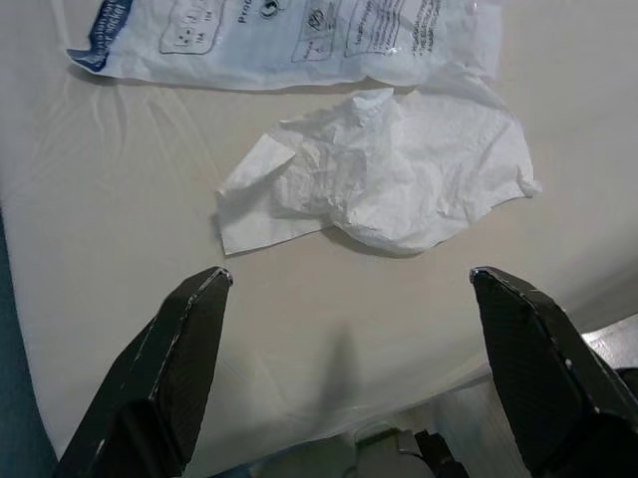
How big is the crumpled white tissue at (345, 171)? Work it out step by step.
Actual size ≈ 15.0 cm
Edge pixels: (233, 171), (533, 173)
Apparent size = √((533 − 233)² + (173 − 171)²) = 300 px
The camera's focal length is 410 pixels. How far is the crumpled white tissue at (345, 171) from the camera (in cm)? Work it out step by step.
Depth = focal length × actual size ÷ apparent size = 410 × 15.0 ÷ 300 = 20.5 cm
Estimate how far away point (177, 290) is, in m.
0.09
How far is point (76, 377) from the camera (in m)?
0.25
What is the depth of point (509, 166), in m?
0.20
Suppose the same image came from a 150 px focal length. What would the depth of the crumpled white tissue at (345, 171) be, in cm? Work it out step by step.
Depth = focal length × actual size ÷ apparent size = 150 × 15.0 ÷ 300 = 7.5 cm
